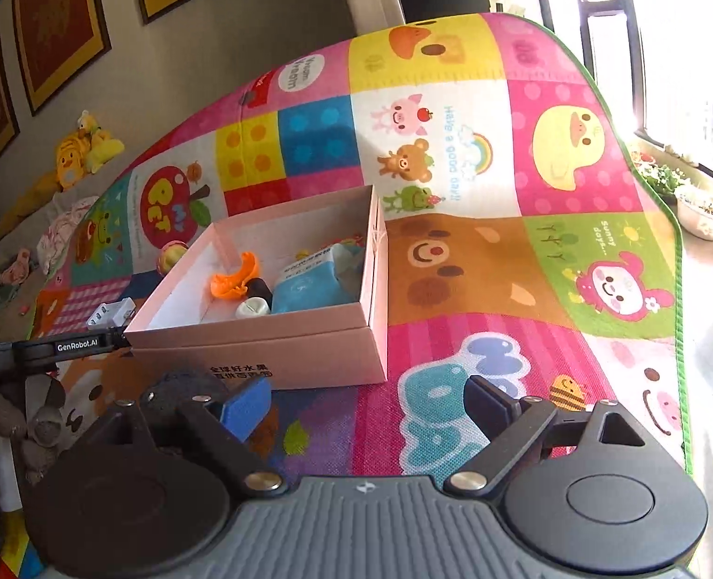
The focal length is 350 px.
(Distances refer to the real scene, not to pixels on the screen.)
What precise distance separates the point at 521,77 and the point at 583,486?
461mm

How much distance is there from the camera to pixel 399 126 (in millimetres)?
395

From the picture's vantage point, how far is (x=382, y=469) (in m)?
0.175

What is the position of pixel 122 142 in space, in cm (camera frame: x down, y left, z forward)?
(-65.4, 103.7, 118.0)

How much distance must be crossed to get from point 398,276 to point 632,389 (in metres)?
0.235

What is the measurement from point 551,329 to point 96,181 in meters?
1.555

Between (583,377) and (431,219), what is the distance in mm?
256

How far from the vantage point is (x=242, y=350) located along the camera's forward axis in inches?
8.55

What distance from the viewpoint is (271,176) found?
441 millimetres

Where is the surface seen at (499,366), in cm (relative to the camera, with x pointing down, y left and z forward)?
(5.1, -9.4, 21.2)

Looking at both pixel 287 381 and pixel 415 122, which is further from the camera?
pixel 415 122

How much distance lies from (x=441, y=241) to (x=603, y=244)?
21.7 cm

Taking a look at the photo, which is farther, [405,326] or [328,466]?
[405,326]

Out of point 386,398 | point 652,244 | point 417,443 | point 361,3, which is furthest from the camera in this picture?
point 361,3

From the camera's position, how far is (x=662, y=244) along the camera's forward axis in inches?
12.90

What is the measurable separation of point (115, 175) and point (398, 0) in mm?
1175

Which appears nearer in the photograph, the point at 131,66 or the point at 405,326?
the point at 405,326

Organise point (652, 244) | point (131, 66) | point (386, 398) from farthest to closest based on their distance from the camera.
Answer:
point (131, 66)
point (652, 244)
point (386, 398)

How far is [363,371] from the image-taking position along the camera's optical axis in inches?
8.67

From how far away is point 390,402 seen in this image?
0.211 meters

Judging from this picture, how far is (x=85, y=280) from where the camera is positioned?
1.680 feet

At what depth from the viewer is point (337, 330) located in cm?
20.3

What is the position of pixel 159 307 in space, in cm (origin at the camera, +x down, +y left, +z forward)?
(1.5, 17.5, 27.5)
